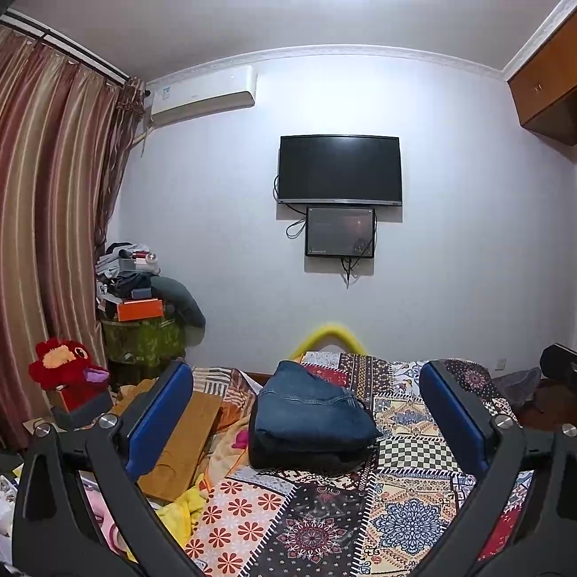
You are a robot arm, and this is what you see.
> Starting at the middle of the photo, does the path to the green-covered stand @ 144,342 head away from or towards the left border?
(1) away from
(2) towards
2
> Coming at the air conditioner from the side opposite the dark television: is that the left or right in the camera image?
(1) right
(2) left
2
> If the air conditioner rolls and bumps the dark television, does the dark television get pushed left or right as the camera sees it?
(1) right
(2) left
1
